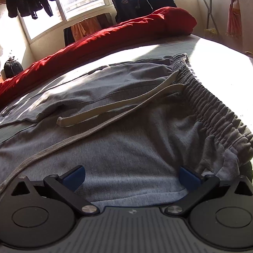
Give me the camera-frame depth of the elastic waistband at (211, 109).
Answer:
14.9 centimetres
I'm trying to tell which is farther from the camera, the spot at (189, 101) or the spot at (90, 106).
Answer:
the spot at (90, 106)
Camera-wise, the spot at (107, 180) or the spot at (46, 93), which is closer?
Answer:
the spot at (107, 180)
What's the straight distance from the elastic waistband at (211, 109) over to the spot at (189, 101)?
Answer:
4.0 centimetres
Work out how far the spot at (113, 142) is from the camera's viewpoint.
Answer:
18.0 centimetres
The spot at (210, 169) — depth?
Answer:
12.4 centimetres
